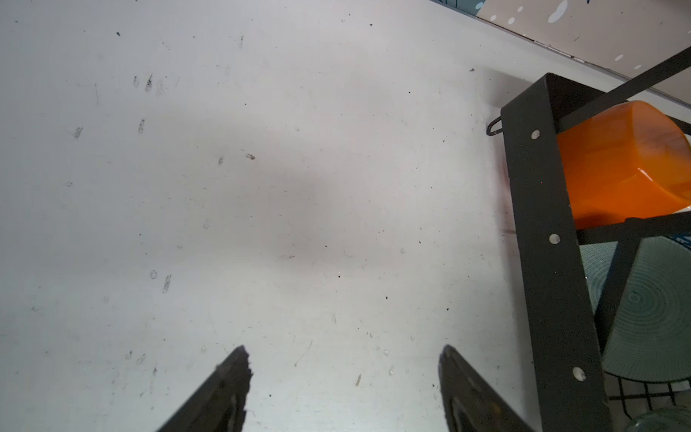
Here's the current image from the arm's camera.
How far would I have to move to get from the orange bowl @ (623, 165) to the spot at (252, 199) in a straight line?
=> 29.9 centimeters
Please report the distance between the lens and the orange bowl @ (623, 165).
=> 20.3 centimeters
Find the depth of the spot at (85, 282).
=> 16.6 centimeters
